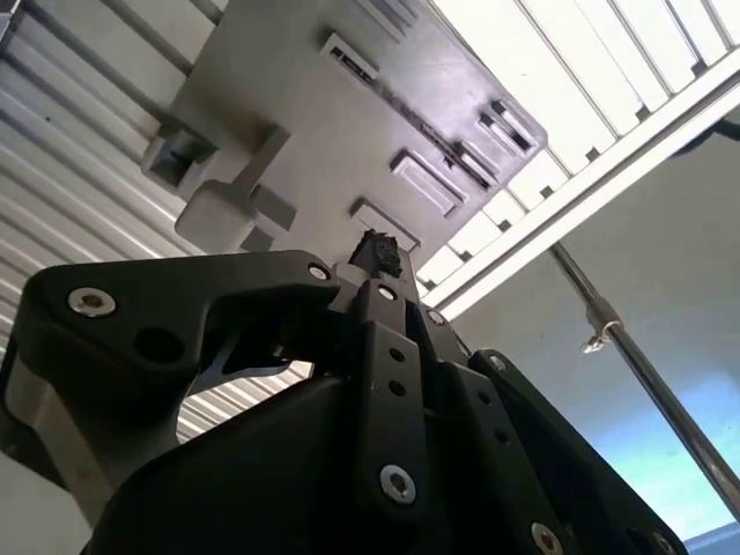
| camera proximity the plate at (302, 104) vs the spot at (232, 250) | The spot at (232, 250). |
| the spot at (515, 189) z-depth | 0.34 m. |
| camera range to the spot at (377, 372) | 0.08 m. |
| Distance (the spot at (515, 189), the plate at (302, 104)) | 0.17 m. |
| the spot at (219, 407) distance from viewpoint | 0.47 m. |
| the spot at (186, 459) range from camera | 0.06 m. |
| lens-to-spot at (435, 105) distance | 0.31 m. |
